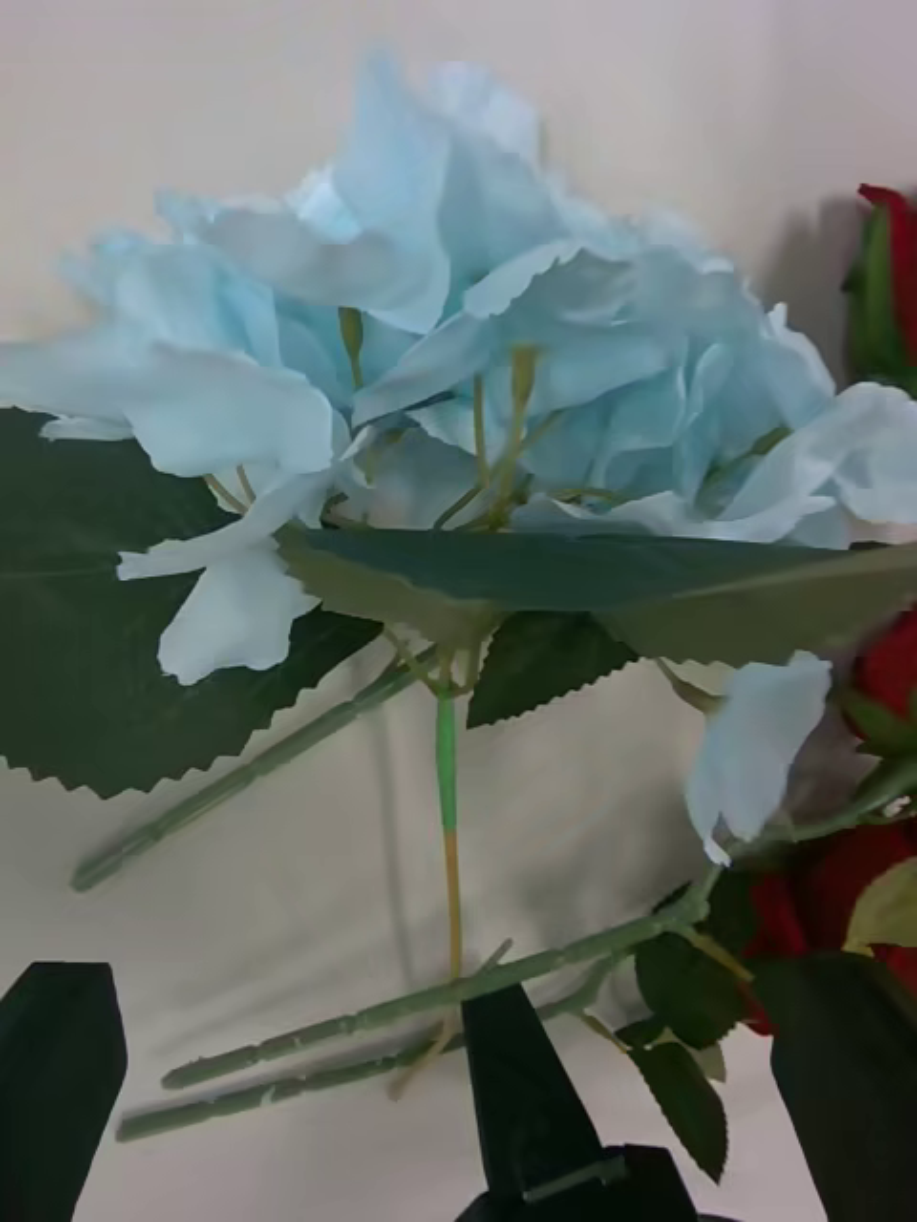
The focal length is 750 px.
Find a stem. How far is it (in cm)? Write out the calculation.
Location: (392, 680)
Opposite edges: (72, 884), (407, 671)
Size in the image = √((407 − 72)² + (884 − 671)²) = 397 px
Real size ≈ 11.4 cm
Depth = focal length × real size / size in the image = 750 × 11.4 / 397 = 21.5 cm
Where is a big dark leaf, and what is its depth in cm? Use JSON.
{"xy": [81, 673], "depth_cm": 14.6}
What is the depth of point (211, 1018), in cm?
24.5
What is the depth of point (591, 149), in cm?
16.6
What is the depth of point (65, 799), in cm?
20.0
